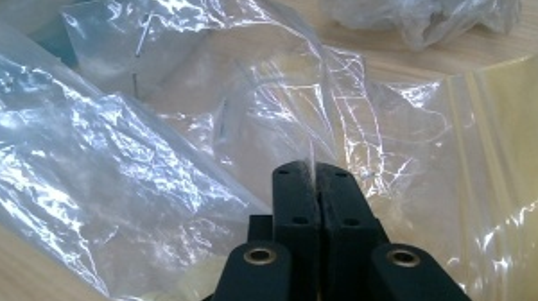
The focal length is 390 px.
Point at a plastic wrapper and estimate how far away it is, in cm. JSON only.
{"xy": [427, 0], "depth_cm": 21.4}
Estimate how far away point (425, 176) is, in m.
0.17
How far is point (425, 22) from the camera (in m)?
0.22
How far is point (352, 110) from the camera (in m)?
0.18
